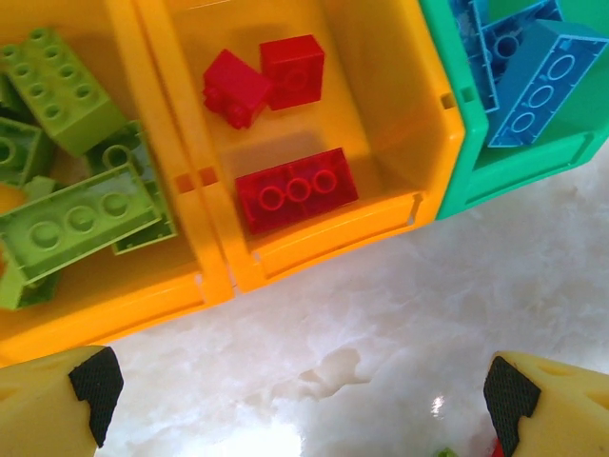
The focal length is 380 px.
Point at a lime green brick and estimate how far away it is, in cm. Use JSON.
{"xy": [68, 102], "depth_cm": 17.5}
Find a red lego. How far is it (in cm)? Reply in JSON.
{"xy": [286, 194], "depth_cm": 21.0}
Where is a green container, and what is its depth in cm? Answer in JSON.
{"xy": [487, 171], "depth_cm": 21.0}
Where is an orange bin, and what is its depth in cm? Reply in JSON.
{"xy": [387, 109], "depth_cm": 20.9}
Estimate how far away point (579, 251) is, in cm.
27.7
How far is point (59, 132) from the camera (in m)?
0.169
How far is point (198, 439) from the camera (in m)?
0.220
